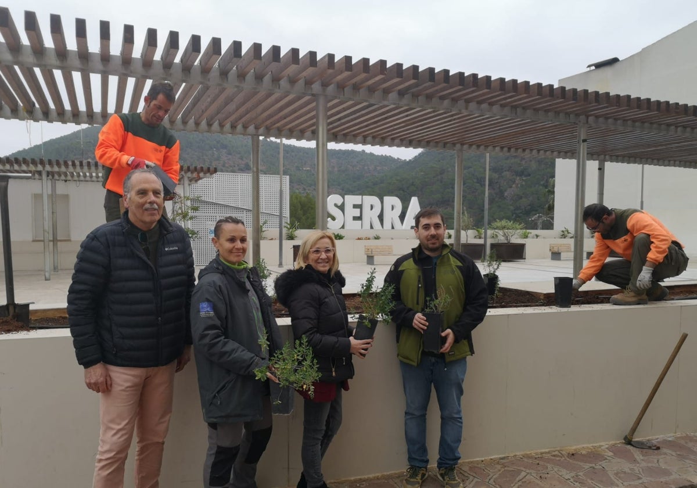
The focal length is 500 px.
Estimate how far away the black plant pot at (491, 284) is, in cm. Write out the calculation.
Edges: (488, 273), (494, 296)
True span ≈ 22.5 cm
Span in the image = √((494 − 488)² + (296 − 273)²) = 24 px
Distance = focal length × true span ÷ span in the image = 500 × 22.5 ÷ 24 = 468.8 cm
